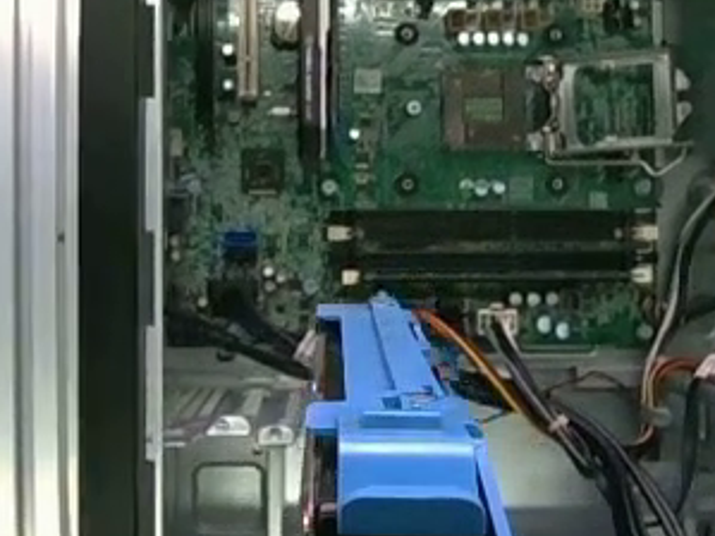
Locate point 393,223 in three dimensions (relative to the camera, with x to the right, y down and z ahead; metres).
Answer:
(0.017, -0.022, 0.462)

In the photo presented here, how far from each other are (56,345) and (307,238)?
0.140 meters

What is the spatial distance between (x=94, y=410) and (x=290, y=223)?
0.181 m

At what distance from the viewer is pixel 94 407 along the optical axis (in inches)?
12.11

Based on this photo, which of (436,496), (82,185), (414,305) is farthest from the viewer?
(414,305)

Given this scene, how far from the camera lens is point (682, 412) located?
452 millimetres

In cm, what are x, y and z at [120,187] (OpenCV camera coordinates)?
(-7.8, -2.6, 30.8)

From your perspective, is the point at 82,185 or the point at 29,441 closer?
the point at 82,185

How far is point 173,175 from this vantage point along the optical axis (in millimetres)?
463

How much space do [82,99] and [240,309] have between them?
0.134 meters

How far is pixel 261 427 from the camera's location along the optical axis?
0.329 metres

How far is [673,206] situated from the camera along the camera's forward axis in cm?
48.7

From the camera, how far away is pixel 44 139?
48.0 centimetres

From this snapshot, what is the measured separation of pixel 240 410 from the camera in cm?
36.9

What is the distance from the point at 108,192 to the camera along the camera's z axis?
0.308 meters

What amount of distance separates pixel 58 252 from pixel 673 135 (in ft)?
1.010

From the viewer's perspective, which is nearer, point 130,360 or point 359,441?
point 359,441

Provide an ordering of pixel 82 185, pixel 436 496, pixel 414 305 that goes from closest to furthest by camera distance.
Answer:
pixel 436 496 → pixel 82 185 → pixel 414 305

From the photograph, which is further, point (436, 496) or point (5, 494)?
point (5, 494)

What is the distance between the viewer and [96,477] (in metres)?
0.308

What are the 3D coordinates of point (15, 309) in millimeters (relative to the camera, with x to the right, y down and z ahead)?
(-175, 21, 480)

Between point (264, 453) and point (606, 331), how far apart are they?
18.2 centimetres

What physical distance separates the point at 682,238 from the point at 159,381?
11.13 inches
